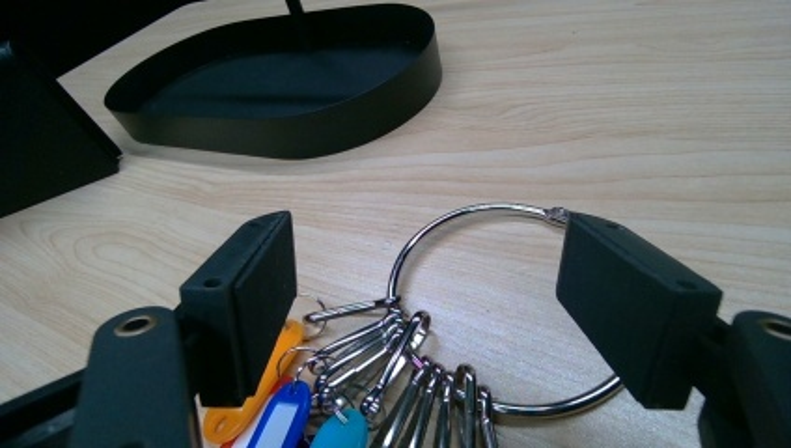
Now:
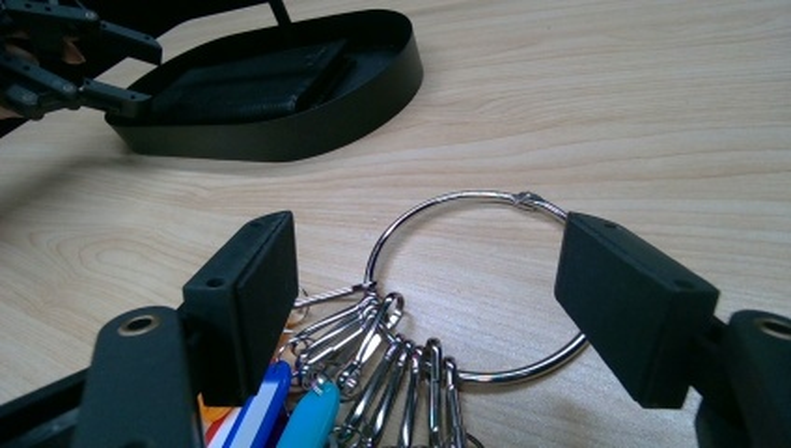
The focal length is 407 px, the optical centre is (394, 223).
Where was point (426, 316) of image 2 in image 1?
[453, 337]
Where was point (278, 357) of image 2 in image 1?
[297, 377]
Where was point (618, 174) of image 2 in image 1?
[655, 193]
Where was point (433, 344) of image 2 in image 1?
[466, 371]
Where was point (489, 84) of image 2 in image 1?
[513, 89]
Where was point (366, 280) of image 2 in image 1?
[389, 295]
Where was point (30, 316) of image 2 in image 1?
[21, 312]
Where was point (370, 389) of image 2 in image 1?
[398, 417]
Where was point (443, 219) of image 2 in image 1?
[468, 231]
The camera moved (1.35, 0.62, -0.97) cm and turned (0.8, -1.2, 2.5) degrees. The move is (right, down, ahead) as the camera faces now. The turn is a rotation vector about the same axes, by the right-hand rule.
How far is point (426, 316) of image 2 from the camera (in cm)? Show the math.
Match in image 1: (453, 337)
Lens distortion: small
Corrected for the turn = (453, 337) rotated by (-0.8, 1.2, -2.5) degrees = (467, 341)
Shift in x = 467 − 426 = 41 px
Pixels from centre = 467 − 394 = 73 px
Depth = (focal length × move right − pixels from centre × move ahead) / shift = (407 × 1.35 − 73 × (-0.97)) / 41 = (549.45 − (-70.81)) / 41 = 620.26 / 41 = 15.1 cm
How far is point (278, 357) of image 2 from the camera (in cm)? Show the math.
Match in image 1: (297, 377)
Lens distortion: small
Corrected for the turn = (297, 377) rotated by (-0.8, 1.2, -2.5) degrees = (312, 387)
Shift in x = 312 − 278 = 34 px
Pixels from centre = 312 − 394 = -82 px
Depth = (focal length × move right − pixels from centre × move ahead) / shift = (407 × 1.35 − (-82) × (-0.97)) / 34 = (549.45 − 79.54) / 34 = 469.91 / 34 = 13.8 cm
